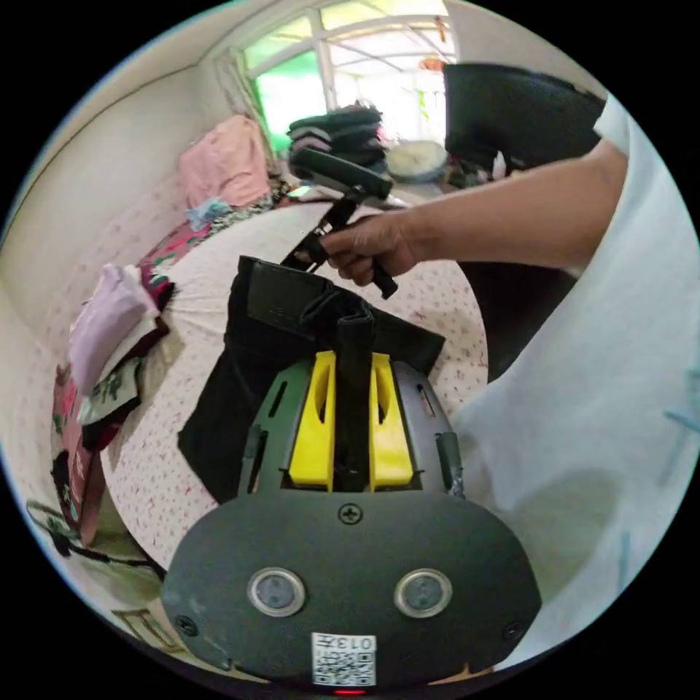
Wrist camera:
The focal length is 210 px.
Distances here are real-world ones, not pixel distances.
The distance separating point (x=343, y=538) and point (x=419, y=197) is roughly 39 inches.
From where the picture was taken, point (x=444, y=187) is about 29 inches away.
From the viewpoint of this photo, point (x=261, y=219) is 32 inches away.
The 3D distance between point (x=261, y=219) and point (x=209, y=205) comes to 46 inches.
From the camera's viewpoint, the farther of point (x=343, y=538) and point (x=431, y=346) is point (x=431, y=346).
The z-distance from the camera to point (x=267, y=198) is 43 inches.
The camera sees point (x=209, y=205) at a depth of 50 inches.
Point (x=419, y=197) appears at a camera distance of 27 inches.
